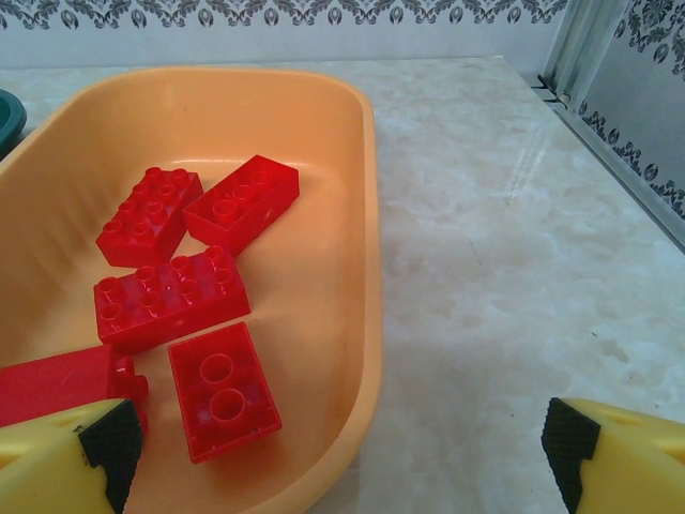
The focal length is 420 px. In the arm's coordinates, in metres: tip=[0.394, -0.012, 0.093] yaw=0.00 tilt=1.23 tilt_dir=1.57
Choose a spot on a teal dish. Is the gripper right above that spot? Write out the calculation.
Teal dish: at (13, 112)
Where the gripper would land: (344, 449)
Error right in the picture ≈ -0.169 m
Error up in the picture ≈ 0.165 m
Picture right, in the arm's axes = (cos(yaw), sin(yaw)) = (cos(0.00), sin(0.00)) = (1.000, 0.000)
Picture up, in the arm's axes = (-sin(yaw), cos(yaw)) = (0.000, 1.000)
Move = error right · picture right + error up · picture up = -0.169 · (1.000, 0.000) + 0.165 · (0.000, 1.000) = (-0.169, 0.165) m
Target = tip + move = (0.394, -0.012) + (-0.169, 0.165) = (0.225, 0.153) m
Distance to move = √((-0.169)² + 0.165²) = 0.236 m
Lined up (within 0.02 m)? 0.236 ≥ 0.02, so no
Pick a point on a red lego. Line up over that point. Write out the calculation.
Red lego: at (229, 411)
Where the gripper would land: (344, 449)
Error right in the picture ≈ -0.041 m
Error up in the picture ≈ 0.029 m
Picture right, in the arm's axes = (cos(yaw), sin(yaw)) = (cos(0.00), sin(0.00)) = (1.000, 0.000)
Picture up, in the arm's axes = (-sin(yaw), cos(yaw)) = (0.000, 1.000)
Move = error right · picture right + error up · picture up = -0.041 · (1.000, 0.000) + 0.029 · (0.000, 1.000) = (-0.041, 0.029) m
Target = tip + move = (0.394, -0.012) + (-0.041, 0.029) = (0.353, 0.017) m
Distance to move = √((-0.041)² + 0.029²) = 0.050 m
Lined up before the move (within 0.02 m)? 0.050 ≥ 0.02, so no
